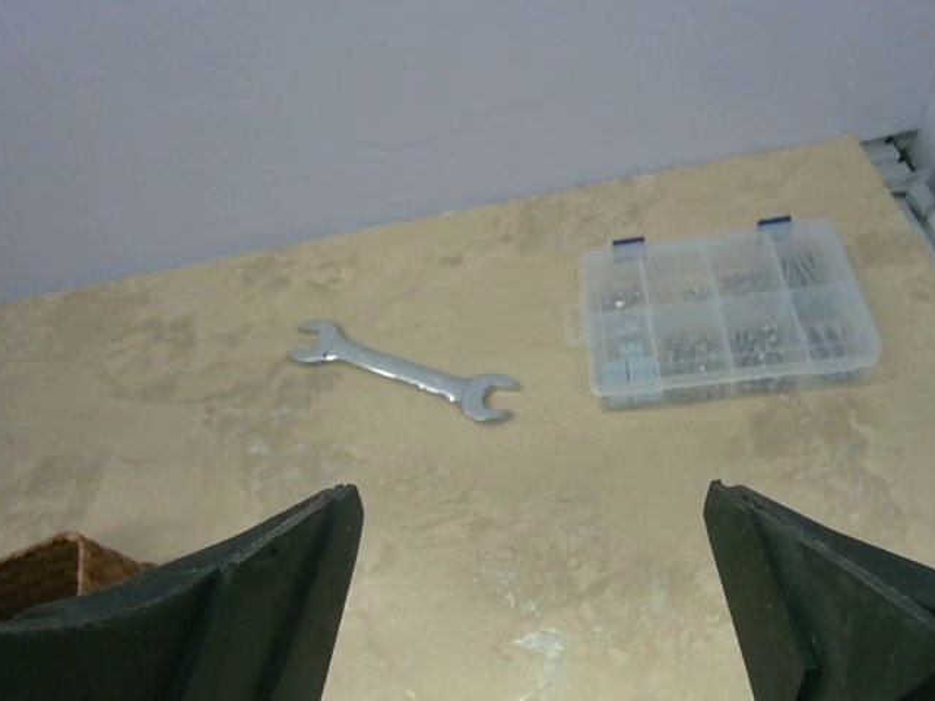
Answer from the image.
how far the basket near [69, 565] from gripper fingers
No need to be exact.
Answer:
Approximately 17 inches
